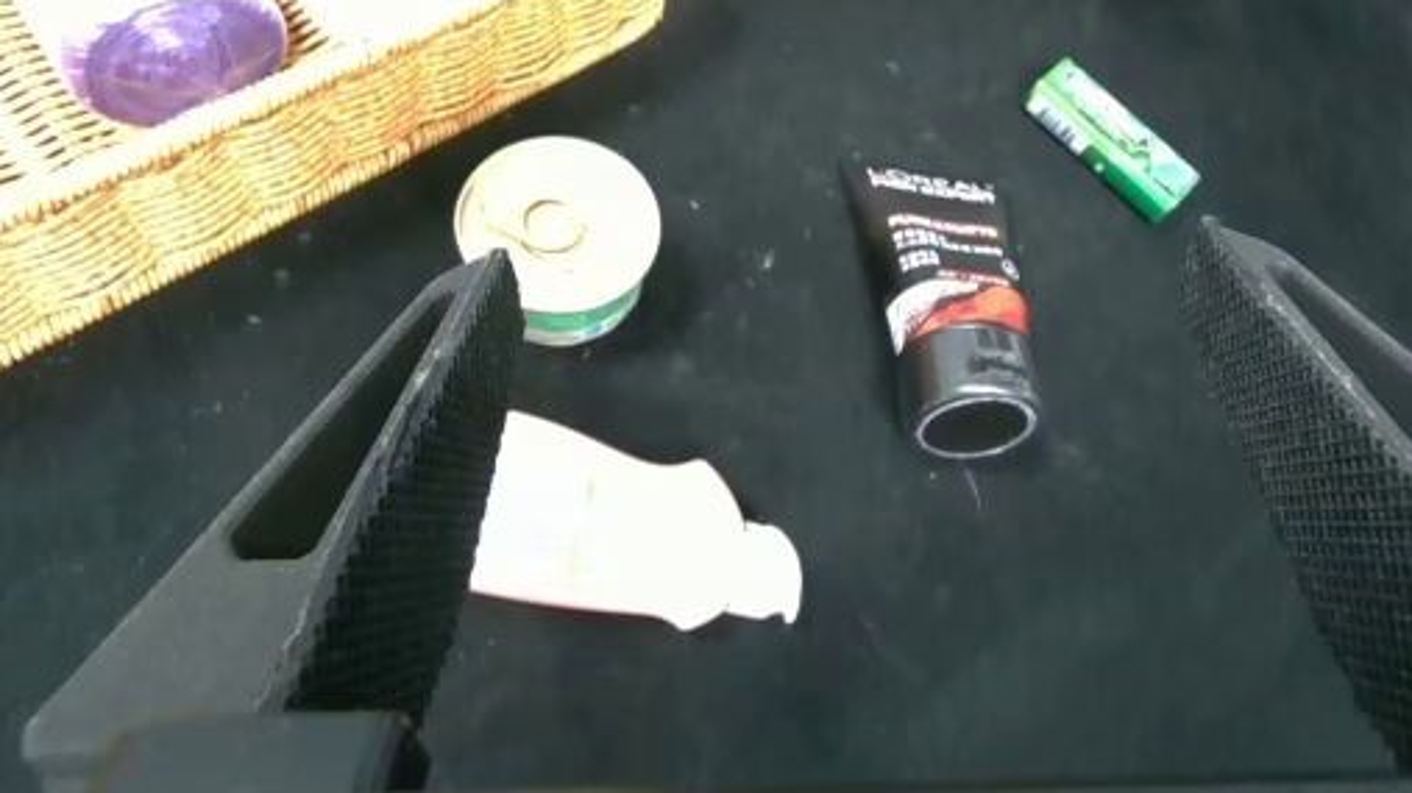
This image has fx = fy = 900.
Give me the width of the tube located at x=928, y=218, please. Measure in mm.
48 millimetres
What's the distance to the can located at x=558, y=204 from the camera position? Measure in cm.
29.8 centimetres
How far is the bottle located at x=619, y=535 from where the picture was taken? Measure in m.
0.264 metres
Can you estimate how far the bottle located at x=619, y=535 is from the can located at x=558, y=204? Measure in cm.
10.9 centimetres
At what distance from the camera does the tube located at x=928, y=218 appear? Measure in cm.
34.7 centimetres
